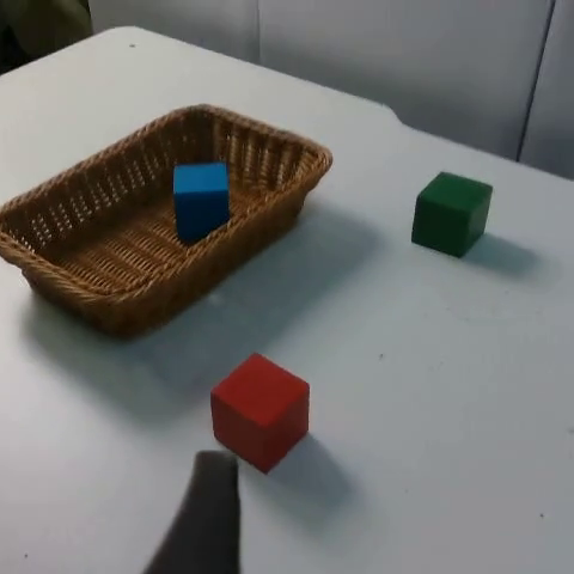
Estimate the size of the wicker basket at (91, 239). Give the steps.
Real size ≈ 29.6 cm
Edges: (35, 290), (306, 140)
Apparent size = √((306 − 35)² + (290 − 140)²) = 310 px
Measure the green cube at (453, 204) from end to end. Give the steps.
Real size ≈ 6.9 cm
Edges: (439, 250), (462, 177)
Apparent size = √((462 − 439)² + (250 − 177)²) = 77 px
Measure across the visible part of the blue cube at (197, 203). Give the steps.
Real size ≈ 4.8 cm
Edges: (175, 204), (227, 202)
Apparent size = √((227 − 175)² + (204 − 202)²) = 52 px
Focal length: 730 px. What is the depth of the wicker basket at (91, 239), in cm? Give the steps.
Distance from the camera = focal length × real size / apparent size = 730 × 29.6 / 310 = 69.7 cm
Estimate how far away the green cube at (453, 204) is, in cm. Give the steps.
Distance from the camera = focal length × real size / apparent size = 730 × 6.9 / 77 = 65.4 cm
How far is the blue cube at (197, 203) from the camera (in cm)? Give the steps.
Distance from the camera = focal length × real size / apparent size = 730 × 4.8 / 52 = 67.4 cm
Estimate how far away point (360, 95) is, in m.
0.968
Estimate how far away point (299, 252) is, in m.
0.687
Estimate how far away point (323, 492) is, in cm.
49.0
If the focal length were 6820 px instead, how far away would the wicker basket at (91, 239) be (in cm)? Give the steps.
Distance from the camera = focal length × real size / apparent size = 6820 × 29.6 / 310 = 651.2 cm
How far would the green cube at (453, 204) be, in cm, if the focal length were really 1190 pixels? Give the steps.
Distance from the camera = focal length × real size / apparent size = 1190 × 6.9 / 77 = 106.6 cm
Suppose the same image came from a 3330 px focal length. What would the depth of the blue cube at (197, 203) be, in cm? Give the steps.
Distance from the camera = focal length × real size / apparent size = 3330 × 4.8 / 52 = 307.4 cm
